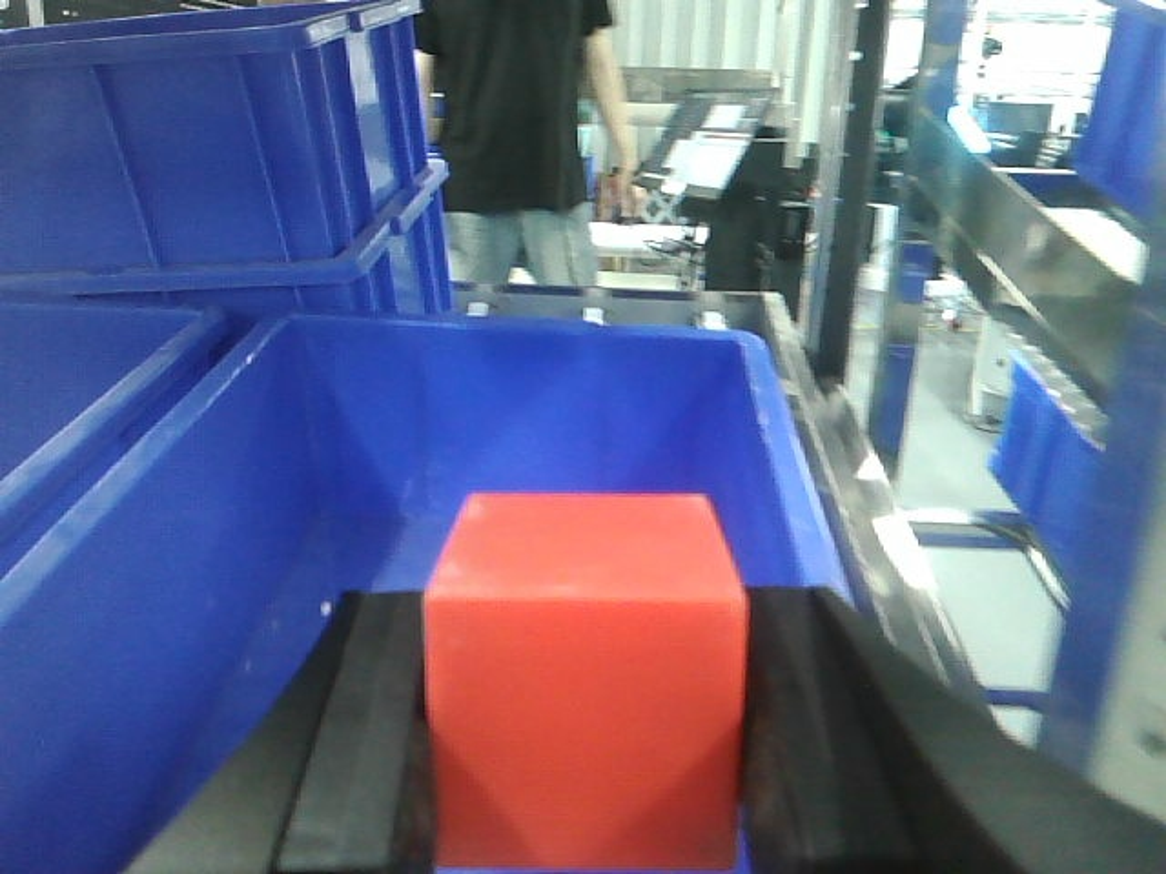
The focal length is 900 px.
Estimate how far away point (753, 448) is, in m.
0.538
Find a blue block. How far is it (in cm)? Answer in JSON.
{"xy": [314, 468], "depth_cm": 68.6}
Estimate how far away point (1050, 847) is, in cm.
6.4
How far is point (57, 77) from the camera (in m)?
0.598
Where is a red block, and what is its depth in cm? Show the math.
Location: (589, 614)
Edges: (427, 681), (744, 681)
Size in the image = 744 - 427 = 317 px
Actual size: about 3.5 cm
Distance = focal length * actual size / size in the image = 900 * 3.5 / 317 = 9.9 cm
